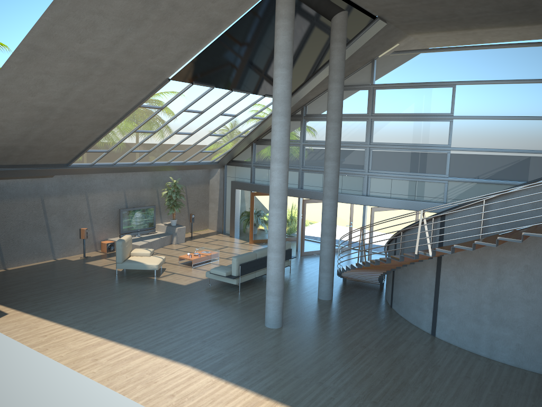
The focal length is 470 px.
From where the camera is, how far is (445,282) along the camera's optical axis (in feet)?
30.9

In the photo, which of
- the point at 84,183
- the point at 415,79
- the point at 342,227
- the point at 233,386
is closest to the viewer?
the point at 233,386

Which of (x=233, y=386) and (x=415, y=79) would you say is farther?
(x=415, y=79)

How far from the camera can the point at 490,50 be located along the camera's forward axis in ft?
42.4

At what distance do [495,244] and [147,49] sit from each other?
7.38 meters

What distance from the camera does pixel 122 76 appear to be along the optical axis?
10.1 meters

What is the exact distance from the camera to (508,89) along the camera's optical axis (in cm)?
1281

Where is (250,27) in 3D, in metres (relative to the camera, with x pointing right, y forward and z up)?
(-0.45, 10.03, 3.75)

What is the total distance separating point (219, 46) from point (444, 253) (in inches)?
250

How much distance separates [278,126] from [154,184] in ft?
31.5

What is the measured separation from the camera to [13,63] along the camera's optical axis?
8.32 meters

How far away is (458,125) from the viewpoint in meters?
13.5

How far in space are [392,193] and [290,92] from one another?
6.61 meters

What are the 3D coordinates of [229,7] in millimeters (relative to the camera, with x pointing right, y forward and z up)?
(-809, 9136, 3807)

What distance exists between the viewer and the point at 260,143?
17757mm

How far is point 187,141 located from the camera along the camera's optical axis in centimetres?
1525

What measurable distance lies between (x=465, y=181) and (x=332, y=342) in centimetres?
697

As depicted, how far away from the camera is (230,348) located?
347 inches

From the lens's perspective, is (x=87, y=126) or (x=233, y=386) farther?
(x=87, y=126)

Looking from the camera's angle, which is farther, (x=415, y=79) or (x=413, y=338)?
(x=415, y=79)

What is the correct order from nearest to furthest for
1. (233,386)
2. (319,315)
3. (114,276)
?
(233,386) < (319,315) < (114,276)

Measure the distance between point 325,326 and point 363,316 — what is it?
3.84ft

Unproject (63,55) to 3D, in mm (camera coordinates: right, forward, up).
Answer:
(-3816, 8622, 2717)
